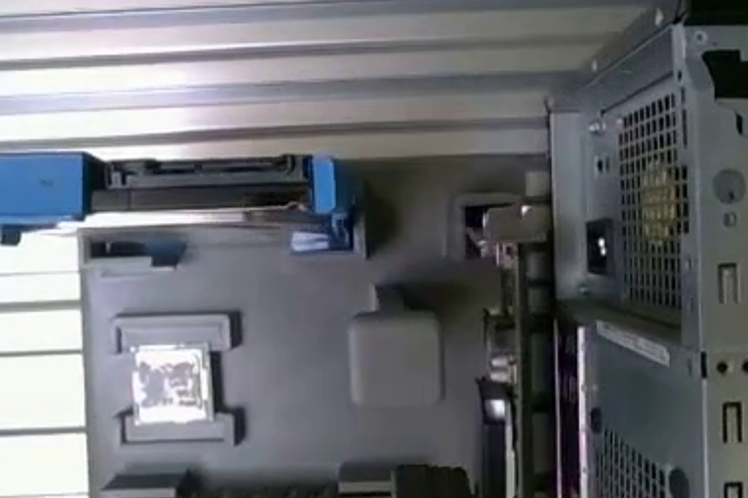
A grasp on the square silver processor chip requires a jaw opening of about 4 cm.
